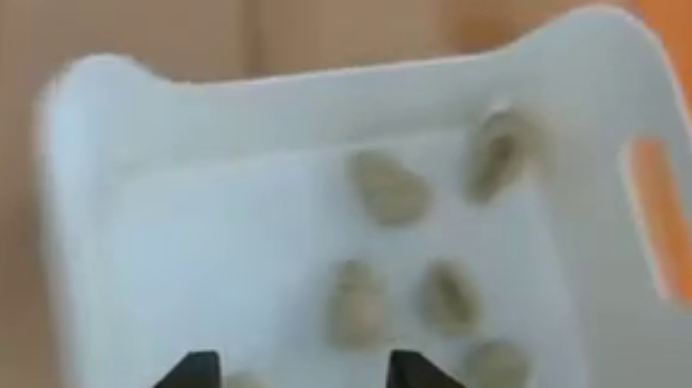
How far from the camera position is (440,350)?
29.4 cm

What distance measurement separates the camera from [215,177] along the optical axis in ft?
0.964

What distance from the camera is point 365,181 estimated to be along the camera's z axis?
0.294 m

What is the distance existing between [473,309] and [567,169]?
6.3 cm

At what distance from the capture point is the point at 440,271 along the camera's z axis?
30.4cm

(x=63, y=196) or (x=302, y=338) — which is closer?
(x=63, y=196)

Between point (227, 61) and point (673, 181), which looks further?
point (227, 61)

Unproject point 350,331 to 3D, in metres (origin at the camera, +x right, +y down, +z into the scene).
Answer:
(0.001, 0.049, 0.277)

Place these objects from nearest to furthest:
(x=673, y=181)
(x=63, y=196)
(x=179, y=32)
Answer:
(x=63, y=196) → (x=673, y=181) → (x=179, y=32)

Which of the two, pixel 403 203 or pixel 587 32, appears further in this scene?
pixel 403 203

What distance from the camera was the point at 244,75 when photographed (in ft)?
1.035

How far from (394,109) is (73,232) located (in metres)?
0.133

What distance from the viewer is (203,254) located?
0.283 metres

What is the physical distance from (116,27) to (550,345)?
20.9 cm

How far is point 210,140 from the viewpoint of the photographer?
0.277 m

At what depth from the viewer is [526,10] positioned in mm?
360

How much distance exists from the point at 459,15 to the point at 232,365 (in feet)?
0.589

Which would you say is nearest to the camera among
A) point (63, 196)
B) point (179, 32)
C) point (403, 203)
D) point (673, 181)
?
point (63, 196)

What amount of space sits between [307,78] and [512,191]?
10.7cm

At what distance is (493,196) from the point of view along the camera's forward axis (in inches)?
12.56

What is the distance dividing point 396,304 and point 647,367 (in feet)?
0.283

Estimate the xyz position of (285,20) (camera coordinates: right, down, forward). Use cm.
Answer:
(-2.6, -7.1, 32.9)

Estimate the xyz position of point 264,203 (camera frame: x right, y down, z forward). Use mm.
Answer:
(-31, 4, 296)
